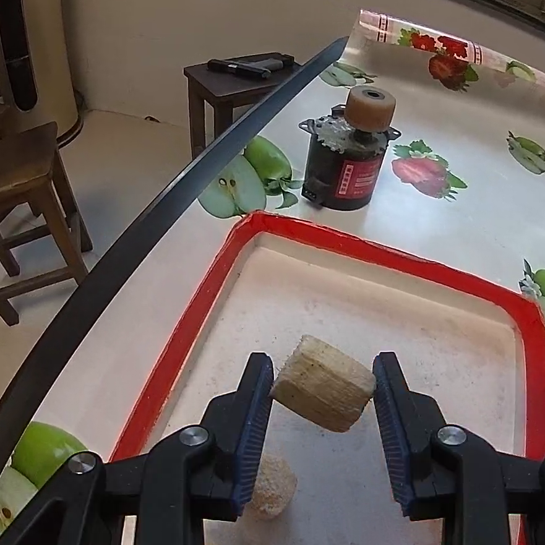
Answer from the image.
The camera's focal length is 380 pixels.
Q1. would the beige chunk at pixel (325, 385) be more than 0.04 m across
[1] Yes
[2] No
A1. 2

